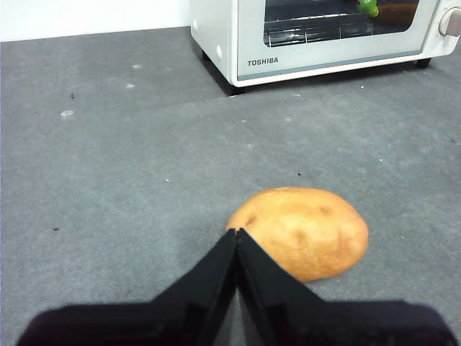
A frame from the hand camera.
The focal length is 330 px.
What is the current distance between the fingertips and the potato? Reply in plain English. Answer: Distance is 0.081 metres.
